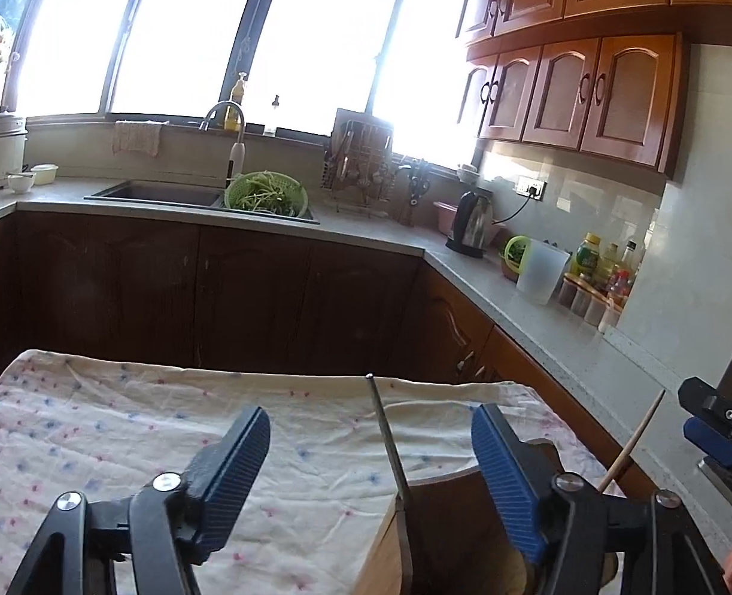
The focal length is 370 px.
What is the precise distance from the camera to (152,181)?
135.0 centimetres

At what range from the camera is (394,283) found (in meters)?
1.240

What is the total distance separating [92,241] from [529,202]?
1.709 metres

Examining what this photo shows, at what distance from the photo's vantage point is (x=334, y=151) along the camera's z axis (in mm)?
1380

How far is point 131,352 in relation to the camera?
3.605 ft

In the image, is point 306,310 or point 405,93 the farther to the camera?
point 405,93

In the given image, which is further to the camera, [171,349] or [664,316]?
[171,349]

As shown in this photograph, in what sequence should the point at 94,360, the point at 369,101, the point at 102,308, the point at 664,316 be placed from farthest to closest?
the point at 369,101 > the point at 102,308 > the point at 664,316 > the point at 94,360

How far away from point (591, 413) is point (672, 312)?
398 millimetres

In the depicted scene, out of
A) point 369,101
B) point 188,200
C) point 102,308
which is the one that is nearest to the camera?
point 102,308

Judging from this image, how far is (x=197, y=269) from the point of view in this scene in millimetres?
1059

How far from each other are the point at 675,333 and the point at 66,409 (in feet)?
3.629

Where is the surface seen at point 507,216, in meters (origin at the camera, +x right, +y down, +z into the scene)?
(0.669, -0.387, 1.642)

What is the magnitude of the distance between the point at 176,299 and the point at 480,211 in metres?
1.086

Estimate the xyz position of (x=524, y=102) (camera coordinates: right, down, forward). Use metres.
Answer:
(0.584, -0.731, 1.148)

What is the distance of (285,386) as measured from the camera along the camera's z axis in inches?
16.96

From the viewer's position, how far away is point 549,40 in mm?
964

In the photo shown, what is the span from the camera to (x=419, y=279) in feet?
4.000

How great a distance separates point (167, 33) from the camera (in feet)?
4.156

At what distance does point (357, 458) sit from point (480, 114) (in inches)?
59.77

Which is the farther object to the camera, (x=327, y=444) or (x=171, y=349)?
(x=171, y=349)

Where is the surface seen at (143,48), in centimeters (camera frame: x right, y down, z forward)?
(-109.0, -124.2, 126.2)

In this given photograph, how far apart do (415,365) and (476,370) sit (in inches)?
12.83
